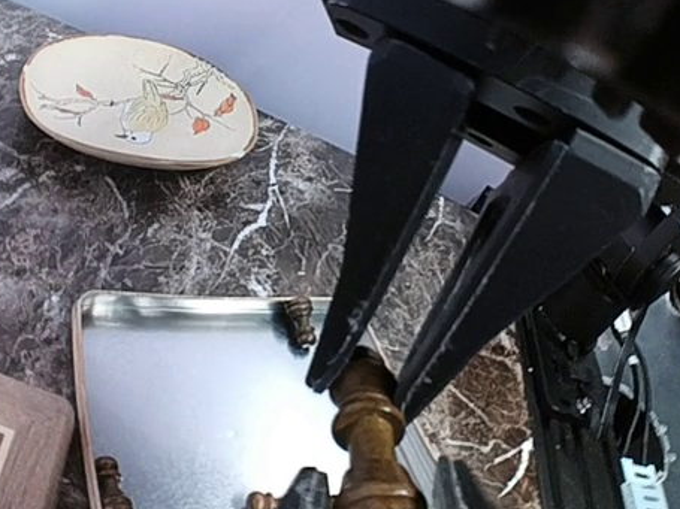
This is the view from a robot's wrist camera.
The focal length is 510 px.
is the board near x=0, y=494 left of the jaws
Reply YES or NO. YES.
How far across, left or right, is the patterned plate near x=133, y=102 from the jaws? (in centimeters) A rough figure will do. Left by 19 cm.
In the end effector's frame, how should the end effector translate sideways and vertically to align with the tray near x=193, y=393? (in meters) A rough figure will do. Left by 0.09 m, down by 0.08 m.
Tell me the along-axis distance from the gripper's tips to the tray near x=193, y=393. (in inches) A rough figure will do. 4 in.
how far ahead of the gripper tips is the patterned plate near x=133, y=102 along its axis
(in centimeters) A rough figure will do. 31 cm.
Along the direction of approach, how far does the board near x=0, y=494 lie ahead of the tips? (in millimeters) 13 mm.
